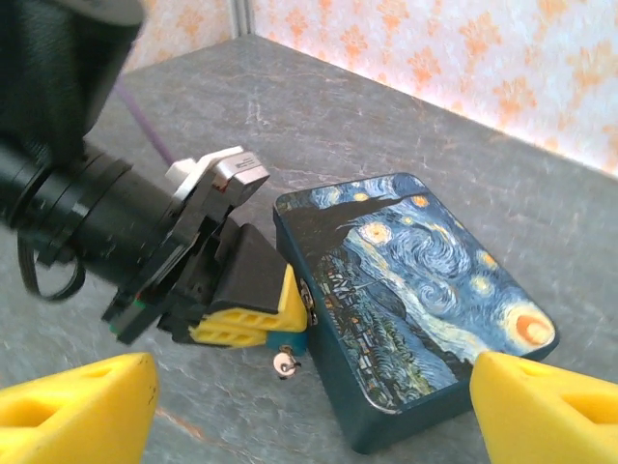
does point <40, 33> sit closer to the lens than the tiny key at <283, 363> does Yes
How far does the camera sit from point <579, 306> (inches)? 13 inches
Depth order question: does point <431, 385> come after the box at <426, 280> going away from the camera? No
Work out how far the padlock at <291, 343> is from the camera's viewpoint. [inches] 9 inches
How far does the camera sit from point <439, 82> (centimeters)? 58 centimeters
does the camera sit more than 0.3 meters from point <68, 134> No
